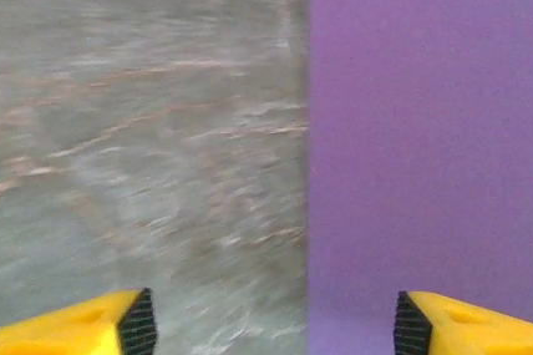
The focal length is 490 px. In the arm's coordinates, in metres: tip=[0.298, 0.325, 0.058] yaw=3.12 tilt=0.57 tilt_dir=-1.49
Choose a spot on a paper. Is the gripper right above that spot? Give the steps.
Paper: at (481, 126)
Where the gripper would land: (286, 275)
Error right in the picture ≈ 0.055 m
Error up in the picture ≈ 0.041 m
Picture right, in the arm's axes = (cos(yaw), sin(yaw)) = (cos(3.12), sin(3.12)) = (-1.000, 0.022)
Picture up, in the arm's axes = (-sin(yaw), cos(yaw)) = (-0.022, -1.000)
Move = error right × picture right + error up × picture up = 0.055 × (-1.000, 0.022) + 0.041 × (-0.022, -1.000) = (-0.056, -0.040) m
Goal = tip + move = (0.298, 0.325) + (-0.056, -0.040) = (0.242, 0.285) m
Distance to move = √((-0.056)² + (-0.040)²) = 0.069 m
Lined up (within 0.02 m)? 0.069 ≥ 0.02, so no
